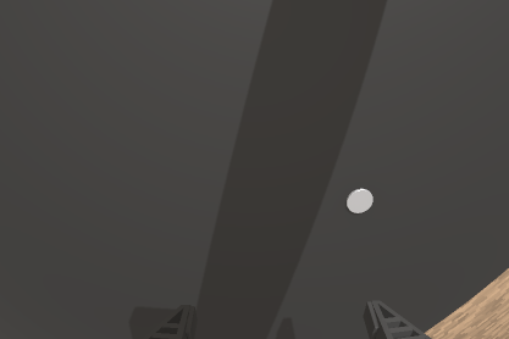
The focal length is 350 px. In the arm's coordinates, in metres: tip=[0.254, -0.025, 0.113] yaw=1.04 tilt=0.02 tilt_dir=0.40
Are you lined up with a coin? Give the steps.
Coin: pixel (359, 200)
Where the gripper would land: (271, 207)
Gap right in the picture ≈ 0.060 m
Gap up in the picture ≈ 0.005 m
Picture right, in the arm's axes = (cos(yaw), sin(yaw)) = (cos(1.04), sin(1.04)) = (0.506, 0.862)
Picture up, in the arm's axes = (-sin(yaw), cos(yaw)) = (-0.862, 0.506)
Move = gap right * picture right + gap up * picture up = 0.060 * (0.506, 0.862) + 0.005 * (-0.862, 0.506) = (0.026, 0.054) m
Goal = tip + move = (0.254, -0.025) + (0.026, 0.054) = (0.280, 0.029) m
Distance to move = sqrt(0.026^2 + 0.054^2) = 0.060 m
Lined up (within 0.02 m)? 0.060 >= 0.02, so no
